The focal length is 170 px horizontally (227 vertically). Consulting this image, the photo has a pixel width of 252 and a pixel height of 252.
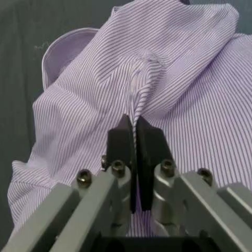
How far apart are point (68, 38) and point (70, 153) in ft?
0.424

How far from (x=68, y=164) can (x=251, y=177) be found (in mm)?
141

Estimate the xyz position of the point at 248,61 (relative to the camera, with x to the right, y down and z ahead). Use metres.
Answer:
(0.114, -0.045, 0.166)

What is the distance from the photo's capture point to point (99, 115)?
0.489ft

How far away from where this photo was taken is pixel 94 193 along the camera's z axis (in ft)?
0.235

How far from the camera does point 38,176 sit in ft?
0.510

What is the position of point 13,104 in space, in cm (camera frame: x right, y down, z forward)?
(-15.3, -2.2, 22.2)

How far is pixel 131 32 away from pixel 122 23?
11mm

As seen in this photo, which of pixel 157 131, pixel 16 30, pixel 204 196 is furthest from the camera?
pixel 16 30

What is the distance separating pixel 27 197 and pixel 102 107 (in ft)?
0.302

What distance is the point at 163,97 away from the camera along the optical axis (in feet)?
0.478

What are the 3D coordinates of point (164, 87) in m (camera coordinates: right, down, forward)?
(0.033, -0.024, 0.148)

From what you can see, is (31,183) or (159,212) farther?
(31,183)

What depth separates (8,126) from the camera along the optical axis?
0.693 feet

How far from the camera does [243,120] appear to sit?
0.468 ft

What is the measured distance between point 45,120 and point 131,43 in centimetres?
10.1

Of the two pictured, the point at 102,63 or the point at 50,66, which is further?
the point at 50,66

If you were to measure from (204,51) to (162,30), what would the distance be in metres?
0.041

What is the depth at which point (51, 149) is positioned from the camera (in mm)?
158

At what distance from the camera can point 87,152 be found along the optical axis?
147mm

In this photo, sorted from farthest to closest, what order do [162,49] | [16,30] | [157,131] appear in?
[16,30] > [162,49] > [157,131]

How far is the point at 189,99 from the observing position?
6.17 inches

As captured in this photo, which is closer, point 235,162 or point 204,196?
point 204,196
